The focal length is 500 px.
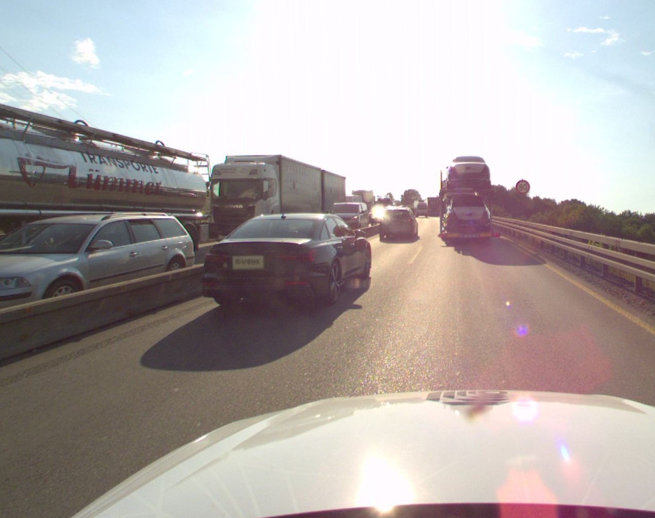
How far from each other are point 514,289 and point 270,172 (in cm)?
1642

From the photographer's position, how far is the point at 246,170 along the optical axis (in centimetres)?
2257

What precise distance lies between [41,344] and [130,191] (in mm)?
8814

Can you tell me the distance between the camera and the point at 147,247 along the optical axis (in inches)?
385

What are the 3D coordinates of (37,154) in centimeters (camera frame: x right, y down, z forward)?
(-564, -220, 1193)

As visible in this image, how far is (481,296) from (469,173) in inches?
471

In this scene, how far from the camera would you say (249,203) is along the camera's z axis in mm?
22514

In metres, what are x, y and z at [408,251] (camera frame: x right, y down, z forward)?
(2.98, -0.24, 17.53)

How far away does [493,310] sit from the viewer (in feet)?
23.4

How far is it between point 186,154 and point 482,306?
511 inches

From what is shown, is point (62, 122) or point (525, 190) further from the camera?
point (525, 190)

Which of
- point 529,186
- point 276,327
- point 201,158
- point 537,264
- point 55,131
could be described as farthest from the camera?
point 529,186

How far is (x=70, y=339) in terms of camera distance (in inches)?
277

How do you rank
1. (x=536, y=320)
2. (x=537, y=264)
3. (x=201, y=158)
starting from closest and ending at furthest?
(x=536, y=320) < (x=537, y=264) < (x=201, y=158)

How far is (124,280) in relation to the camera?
930cm

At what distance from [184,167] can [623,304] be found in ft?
50.1

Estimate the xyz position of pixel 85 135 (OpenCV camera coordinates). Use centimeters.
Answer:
(-566, -308, 1399)

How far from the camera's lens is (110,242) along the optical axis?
29.2ft

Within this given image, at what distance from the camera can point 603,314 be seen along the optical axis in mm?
6321

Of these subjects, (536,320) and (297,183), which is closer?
(536,320)

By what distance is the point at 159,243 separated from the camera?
1025 cm

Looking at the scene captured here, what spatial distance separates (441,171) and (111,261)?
17616 mm

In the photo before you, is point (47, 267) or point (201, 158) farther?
point (201, 158)
